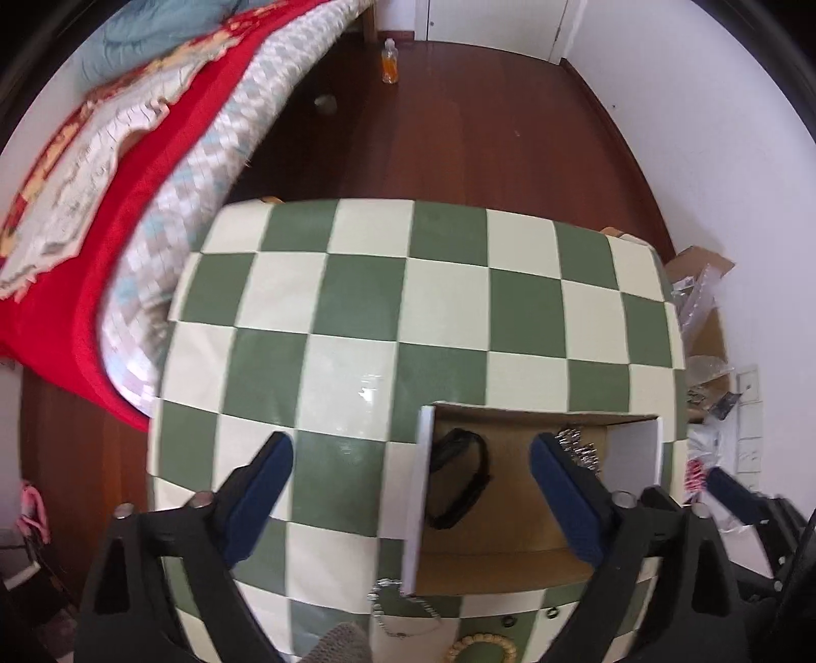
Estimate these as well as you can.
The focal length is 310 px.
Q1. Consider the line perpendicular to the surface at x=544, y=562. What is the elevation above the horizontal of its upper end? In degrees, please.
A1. 1

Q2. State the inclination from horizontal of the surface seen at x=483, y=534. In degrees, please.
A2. 1

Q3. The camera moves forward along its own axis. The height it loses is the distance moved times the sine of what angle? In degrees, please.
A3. 72

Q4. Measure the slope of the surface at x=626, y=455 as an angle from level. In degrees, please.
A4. 89

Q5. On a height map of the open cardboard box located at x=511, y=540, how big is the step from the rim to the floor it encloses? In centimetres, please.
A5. 7.1

